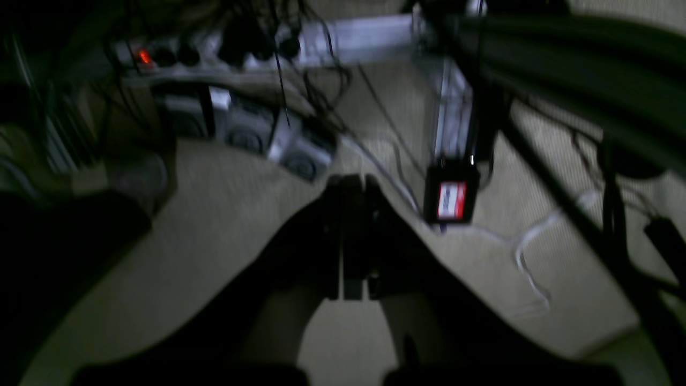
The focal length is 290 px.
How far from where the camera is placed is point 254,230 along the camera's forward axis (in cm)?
74.8

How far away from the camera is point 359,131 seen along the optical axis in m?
0.642

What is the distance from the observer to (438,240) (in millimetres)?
757

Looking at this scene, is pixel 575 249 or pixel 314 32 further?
pixel 575 249

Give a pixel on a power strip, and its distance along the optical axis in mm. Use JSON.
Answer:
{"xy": [177, 53], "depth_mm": 492}

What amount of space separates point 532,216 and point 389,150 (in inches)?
15.64

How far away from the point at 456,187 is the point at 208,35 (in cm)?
53.9

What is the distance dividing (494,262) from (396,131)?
45.1 cm

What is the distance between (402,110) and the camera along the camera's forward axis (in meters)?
0.614

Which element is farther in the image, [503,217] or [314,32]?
[503,217]

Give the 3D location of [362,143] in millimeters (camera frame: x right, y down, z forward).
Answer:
(31, -118, 654)

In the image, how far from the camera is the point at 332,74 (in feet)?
1.929

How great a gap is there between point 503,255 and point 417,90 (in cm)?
49.2

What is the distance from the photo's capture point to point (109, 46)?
0.482 metres

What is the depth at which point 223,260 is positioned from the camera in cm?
79.7

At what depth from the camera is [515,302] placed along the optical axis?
0.833 metres

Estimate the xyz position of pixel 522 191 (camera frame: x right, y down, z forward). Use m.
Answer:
(0.411, -0.011, 0.689)
